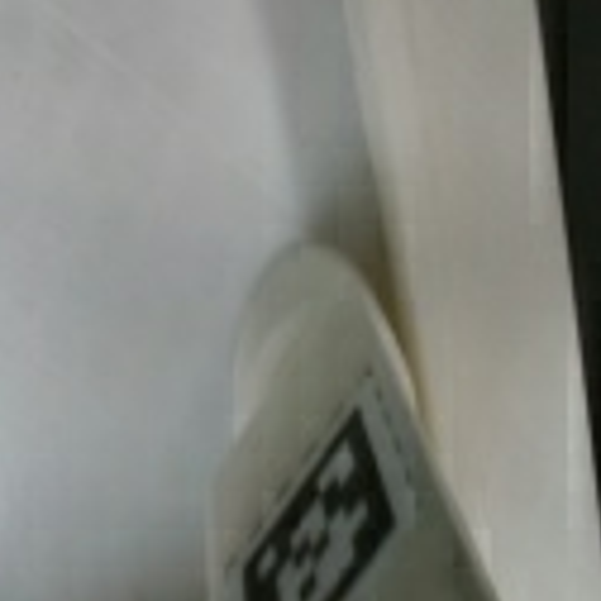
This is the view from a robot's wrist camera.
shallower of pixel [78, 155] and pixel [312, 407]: Pixel [312, 407]
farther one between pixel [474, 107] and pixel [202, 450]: Pixel [202, 450]
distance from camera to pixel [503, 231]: 13 centimeters
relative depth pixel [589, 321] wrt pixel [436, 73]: 4 centimeters
